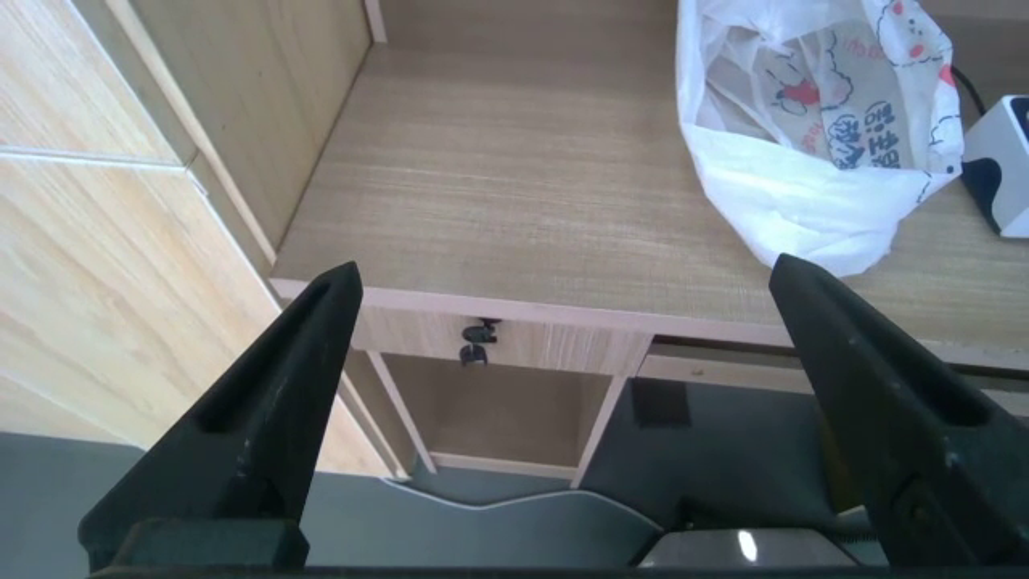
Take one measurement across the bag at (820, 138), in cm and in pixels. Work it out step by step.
True span ~ 22.5 cm
Endpoints: (684, 138), (963, 138)
Apparent span = 963 - 684 = 279 px
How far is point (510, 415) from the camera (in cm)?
97.5
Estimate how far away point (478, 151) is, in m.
0.496
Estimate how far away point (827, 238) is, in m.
0.399
